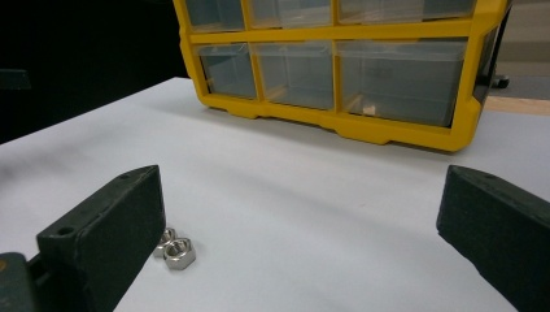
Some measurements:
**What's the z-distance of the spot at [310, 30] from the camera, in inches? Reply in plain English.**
The spot at [310, 30] lies at roughly 11.7 inches from the camera.

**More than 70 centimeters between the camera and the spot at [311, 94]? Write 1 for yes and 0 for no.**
0

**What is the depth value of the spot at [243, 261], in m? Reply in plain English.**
In camera coordinates, the spot at [243, 261] has a depth of 0.202 meters.

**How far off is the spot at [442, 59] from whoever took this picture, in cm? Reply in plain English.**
From the viewpoint of this photo, the spot at [442, 59] is 22.9 centimeters away.

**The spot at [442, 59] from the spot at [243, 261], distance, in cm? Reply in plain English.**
The Euclidean distance from the spot at [442, 59] to the spot at [243, 261] measures 22.4 centimeters.

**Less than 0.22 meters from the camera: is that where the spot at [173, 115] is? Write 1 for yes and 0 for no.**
0

